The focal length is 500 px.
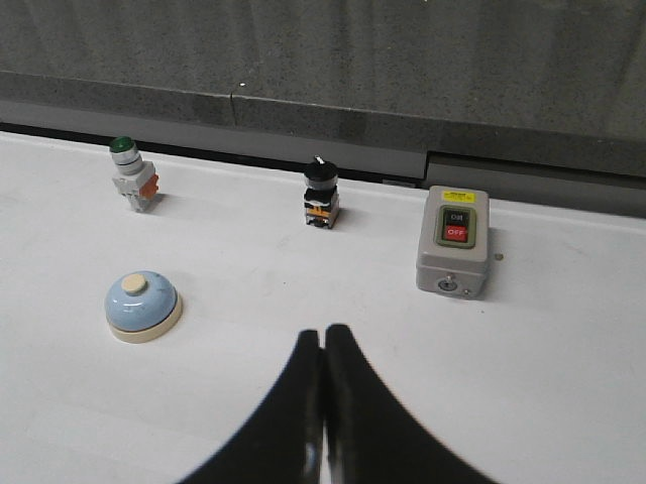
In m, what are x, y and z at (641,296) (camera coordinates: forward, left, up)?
(0.446, -0.286, -0.059)

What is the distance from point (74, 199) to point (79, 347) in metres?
0.212

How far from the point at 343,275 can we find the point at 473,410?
0.541ft

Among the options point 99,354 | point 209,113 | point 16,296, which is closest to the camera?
point 99,354

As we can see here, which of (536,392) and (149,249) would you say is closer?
(536,392)

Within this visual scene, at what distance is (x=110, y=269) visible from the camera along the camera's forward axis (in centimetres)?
48.9

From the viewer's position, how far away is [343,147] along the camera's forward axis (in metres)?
0.575

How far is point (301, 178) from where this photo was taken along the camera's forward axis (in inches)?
23.14

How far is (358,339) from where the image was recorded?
1.384 ft

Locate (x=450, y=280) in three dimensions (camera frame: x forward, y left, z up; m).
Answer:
(0.432, -0.114, -0.044)

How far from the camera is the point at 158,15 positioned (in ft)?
2.403

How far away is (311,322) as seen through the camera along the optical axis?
17.19 inches

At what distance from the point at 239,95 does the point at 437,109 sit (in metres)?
0.213

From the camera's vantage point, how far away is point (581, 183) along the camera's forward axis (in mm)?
521

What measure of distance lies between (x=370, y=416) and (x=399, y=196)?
1.625ft

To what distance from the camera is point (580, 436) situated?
0.355 metres

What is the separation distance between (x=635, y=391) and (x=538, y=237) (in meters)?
0.171

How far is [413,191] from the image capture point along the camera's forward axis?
567 mm

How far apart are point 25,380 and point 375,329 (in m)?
0.287

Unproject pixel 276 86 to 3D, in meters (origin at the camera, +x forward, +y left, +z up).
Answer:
(0.561, 0.049, 0.162)

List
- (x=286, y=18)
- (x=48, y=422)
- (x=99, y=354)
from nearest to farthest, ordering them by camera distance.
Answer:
(x=48, y=422)
(x=99, y=354)
(x=286, y=18)

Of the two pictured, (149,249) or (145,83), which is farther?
(145,83)

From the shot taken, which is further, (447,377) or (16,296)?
(16,296)
